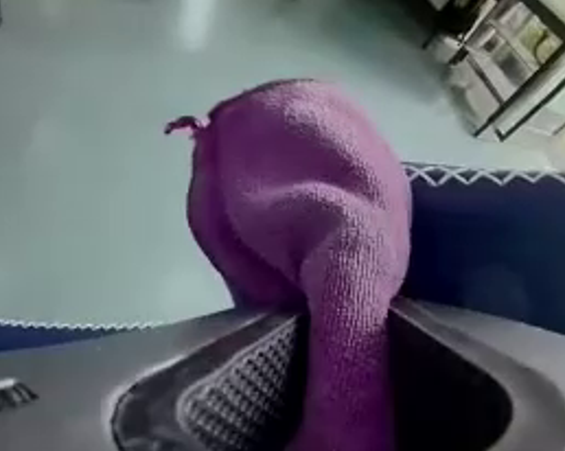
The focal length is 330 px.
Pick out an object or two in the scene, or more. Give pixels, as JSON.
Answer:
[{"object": "cloth", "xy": [305, 237]}]

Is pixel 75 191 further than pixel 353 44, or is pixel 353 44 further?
pixel 353 44

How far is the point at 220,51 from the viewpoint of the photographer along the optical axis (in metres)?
1.202

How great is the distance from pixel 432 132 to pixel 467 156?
0.227m

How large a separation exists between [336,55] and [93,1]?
44.60 inches

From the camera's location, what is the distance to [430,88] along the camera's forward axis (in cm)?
166.2

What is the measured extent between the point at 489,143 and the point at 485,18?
0.975 m

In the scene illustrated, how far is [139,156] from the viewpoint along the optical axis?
35.70 inches

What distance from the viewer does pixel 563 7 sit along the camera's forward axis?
4.227ft

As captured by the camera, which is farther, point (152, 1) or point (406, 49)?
point (406, 49)

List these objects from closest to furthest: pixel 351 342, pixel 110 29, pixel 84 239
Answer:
pixel 351 342, pixel 84 239, pixel 110 29

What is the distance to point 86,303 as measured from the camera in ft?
2.391

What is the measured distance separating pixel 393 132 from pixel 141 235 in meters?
1.058

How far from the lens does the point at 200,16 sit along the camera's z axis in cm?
125.7

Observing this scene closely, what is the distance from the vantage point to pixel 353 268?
0.323ft

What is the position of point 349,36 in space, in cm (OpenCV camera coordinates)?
(35.3, -105.8, 162.3)

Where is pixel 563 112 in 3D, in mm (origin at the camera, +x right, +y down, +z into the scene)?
(1692, -598, 1466)

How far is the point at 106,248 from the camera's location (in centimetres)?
78.9
